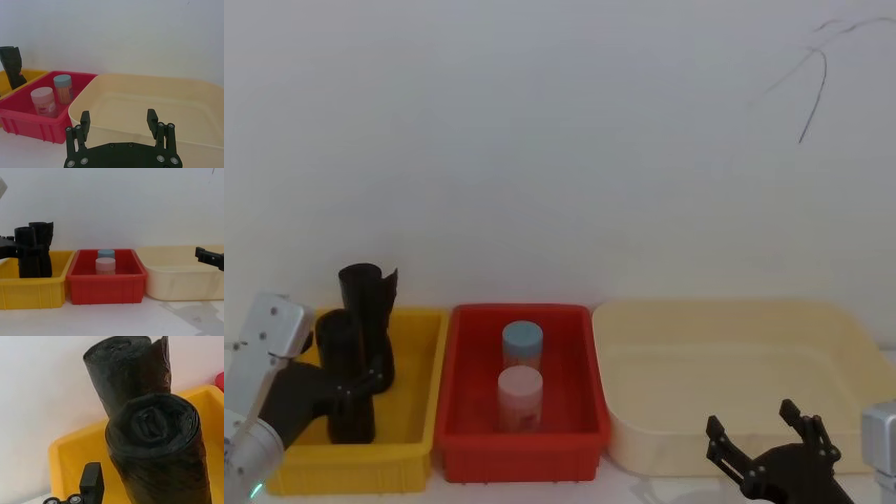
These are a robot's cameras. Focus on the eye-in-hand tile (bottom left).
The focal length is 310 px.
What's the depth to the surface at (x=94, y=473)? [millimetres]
around 168mm
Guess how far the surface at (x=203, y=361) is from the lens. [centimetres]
around 32.8cm
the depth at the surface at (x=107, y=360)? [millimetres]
around 210mm
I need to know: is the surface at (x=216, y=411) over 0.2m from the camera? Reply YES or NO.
YES
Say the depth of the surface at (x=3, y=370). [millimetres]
around 281mm
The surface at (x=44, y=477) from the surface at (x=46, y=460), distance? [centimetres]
around 2.3cm
